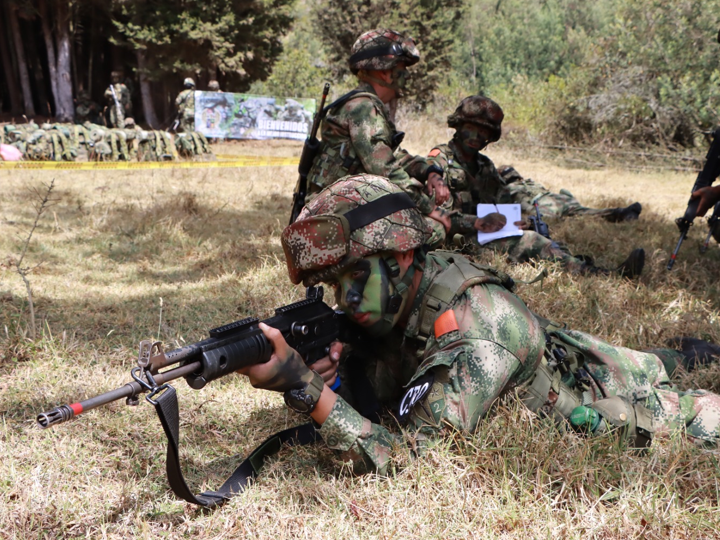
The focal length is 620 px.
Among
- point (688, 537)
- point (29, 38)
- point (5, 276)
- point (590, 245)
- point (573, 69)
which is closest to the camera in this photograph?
point (688, 537)

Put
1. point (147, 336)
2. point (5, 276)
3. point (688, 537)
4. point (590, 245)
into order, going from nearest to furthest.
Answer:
1. point (688, 537)
2. point (147, 336)
3. point (5, 276)
4. point (590, 245)

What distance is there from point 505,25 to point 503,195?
35.1 meters

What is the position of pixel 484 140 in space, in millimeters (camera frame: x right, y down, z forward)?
(1245, -1295, 6187)

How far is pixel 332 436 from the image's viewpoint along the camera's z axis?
7.50 feet

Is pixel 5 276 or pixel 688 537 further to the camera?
pixel 5 276

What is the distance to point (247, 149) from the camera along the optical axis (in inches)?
706

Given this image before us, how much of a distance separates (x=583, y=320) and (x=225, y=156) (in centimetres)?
1324

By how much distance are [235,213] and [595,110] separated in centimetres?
1291

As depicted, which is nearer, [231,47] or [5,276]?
[5,276]

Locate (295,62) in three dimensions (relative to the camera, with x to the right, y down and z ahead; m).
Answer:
(-2.89, -9.32, 28.15)

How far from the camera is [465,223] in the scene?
594 centimetres

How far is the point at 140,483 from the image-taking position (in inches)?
99.1

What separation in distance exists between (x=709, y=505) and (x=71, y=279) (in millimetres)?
4952

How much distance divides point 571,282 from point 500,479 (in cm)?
288

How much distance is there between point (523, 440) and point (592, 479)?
277 mm

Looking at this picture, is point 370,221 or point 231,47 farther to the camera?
point 231,47

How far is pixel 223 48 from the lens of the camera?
20683 millimetres

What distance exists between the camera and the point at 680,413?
8.85 ft

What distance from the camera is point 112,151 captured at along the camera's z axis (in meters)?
13.5

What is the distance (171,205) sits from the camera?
25.6 feet

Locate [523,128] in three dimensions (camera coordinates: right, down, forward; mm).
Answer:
(5158, -4458, 19508)

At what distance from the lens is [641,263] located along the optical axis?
5.09 metres
